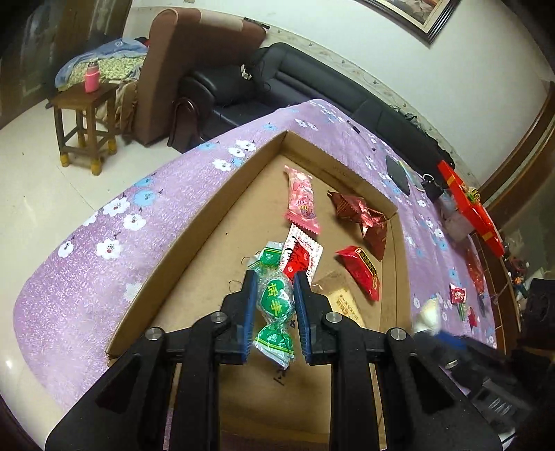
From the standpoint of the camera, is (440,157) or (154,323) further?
(440,157)

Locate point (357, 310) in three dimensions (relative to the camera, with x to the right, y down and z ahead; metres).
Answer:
(0.084, 0.084, 0.193)

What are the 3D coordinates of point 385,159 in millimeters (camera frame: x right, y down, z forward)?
(326, -198, 549)

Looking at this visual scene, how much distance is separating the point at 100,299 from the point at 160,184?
116mm

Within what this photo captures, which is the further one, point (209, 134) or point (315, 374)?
point (209, 134)

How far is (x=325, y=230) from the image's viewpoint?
0.783 feet

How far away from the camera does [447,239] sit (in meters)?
0.461

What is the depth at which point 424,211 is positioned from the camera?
45.0 centimetres

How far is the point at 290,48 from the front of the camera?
1218mm

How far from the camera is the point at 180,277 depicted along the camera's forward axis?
0.459ft

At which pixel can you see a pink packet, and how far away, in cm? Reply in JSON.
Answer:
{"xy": [301, 198], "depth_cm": 21.5}

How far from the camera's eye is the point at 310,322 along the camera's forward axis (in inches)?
3.08

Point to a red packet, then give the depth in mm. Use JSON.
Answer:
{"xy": [361, 271], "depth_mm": 206}

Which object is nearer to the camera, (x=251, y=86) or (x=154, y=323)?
(x=154, y=323)

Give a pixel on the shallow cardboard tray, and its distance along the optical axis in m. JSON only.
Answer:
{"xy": [194, 222], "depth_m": 0.133}

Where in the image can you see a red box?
[468, 205]

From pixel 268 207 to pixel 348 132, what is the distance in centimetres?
44.8

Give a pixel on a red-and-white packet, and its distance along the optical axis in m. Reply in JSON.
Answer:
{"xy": [301, 256], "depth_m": 0.182}

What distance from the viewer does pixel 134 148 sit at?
1.155m

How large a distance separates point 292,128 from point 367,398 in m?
0.390

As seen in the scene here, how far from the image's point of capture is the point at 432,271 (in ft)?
1.046

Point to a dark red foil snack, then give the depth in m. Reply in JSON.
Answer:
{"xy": [361, 217], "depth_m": 0.231}

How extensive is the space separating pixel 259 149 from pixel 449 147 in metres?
1.984
